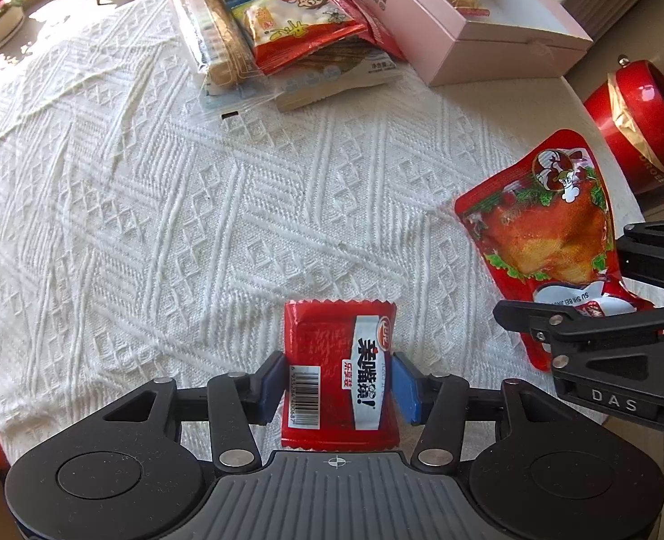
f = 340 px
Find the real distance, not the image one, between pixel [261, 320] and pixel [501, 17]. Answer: Around 40 centimetres
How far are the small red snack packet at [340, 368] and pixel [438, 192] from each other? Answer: Around 12 centimetres
